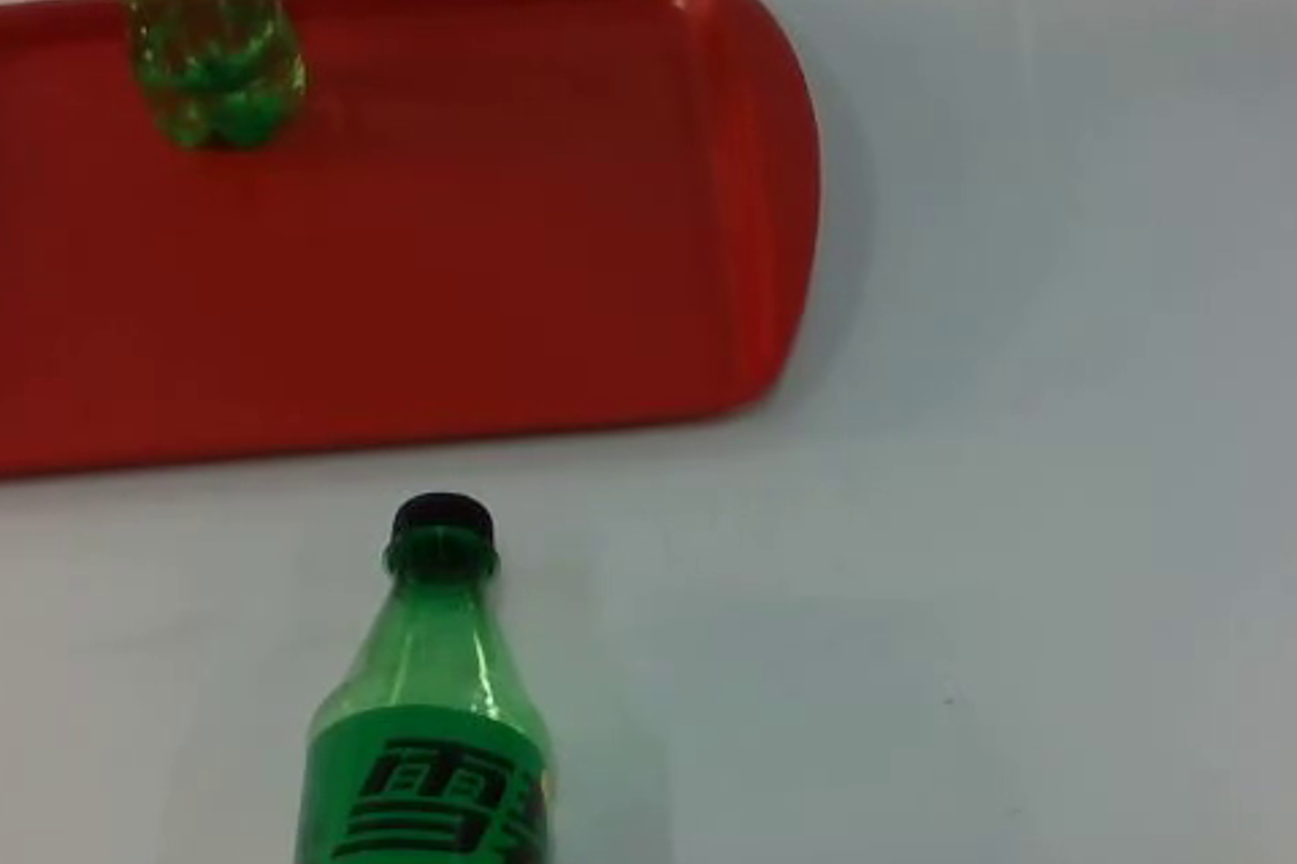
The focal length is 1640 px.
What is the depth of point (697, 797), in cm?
44.2
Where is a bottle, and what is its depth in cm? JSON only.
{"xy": [423, 792], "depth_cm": 37.8}
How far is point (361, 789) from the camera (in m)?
0.379
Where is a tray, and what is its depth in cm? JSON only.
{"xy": [532, 218], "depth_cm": 59.4}
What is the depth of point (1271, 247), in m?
0.570
